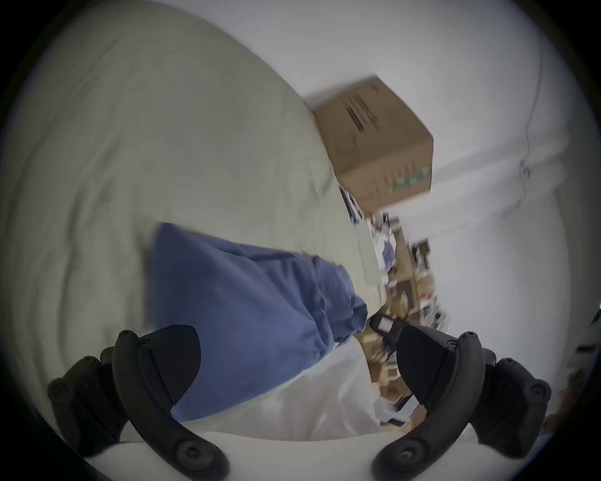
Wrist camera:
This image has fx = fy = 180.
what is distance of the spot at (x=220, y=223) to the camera From where the picture was taken, the spot at (x=220, y=223) is about 7.6 in away.
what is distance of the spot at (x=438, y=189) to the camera From where the picture was taken, the spot at (x=438, y=189) is about 82.6 in away.
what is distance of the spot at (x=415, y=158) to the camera From where the picture was taken, the spot at (x=415, y=158) is about 25.8 in away.
